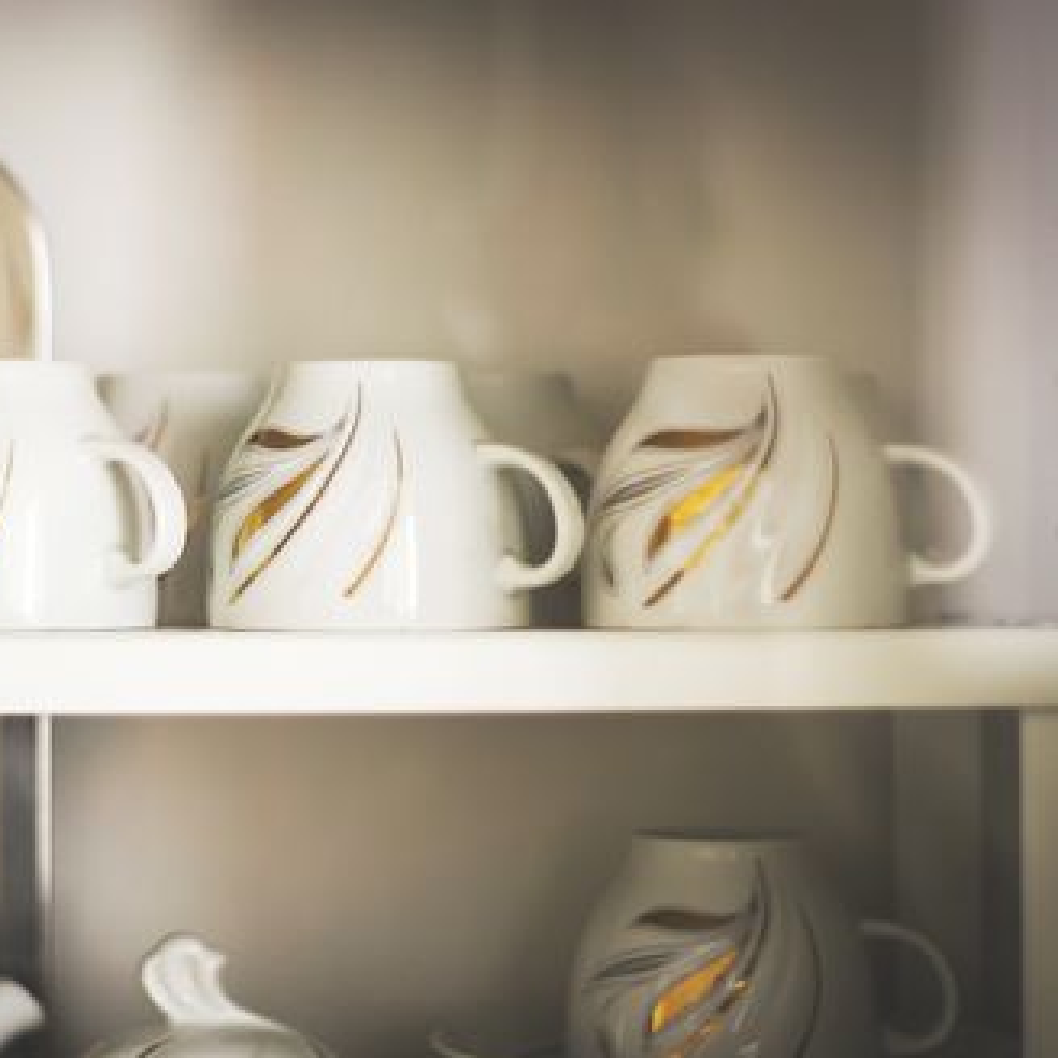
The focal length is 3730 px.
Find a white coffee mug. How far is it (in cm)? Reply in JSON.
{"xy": [759, 504], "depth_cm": 105.7}
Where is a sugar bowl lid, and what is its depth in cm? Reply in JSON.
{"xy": [208, 1046], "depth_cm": 105.8}
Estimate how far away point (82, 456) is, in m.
1.070
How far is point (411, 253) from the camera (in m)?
1.220
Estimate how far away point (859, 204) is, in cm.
121.7
